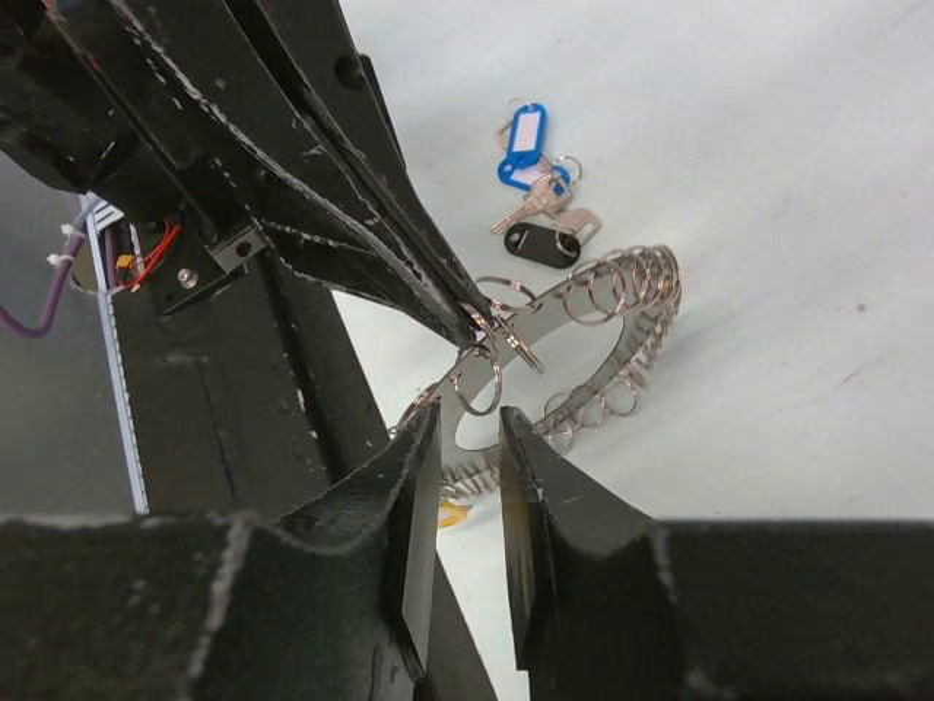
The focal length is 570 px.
[request] is the blue tag located at x=523, y=135 down or up from the black tag located at x=546, y=247 in the frame
[reply] Up
[request] Right or left — which way should the gripper go to line up with the blue tag located at x=523, y=135?
[reply] Right
[request] For alignment with the gripper, which side of the frame should the black tag located at x=546, y=247 be shifted toward?
[reply] Left
[request] Using the yellow tag located at x=456, y=510 as the anchor, which vertical direction in the image is the black tag located at x=546, y=247? Answer up or down.
[reply] Up
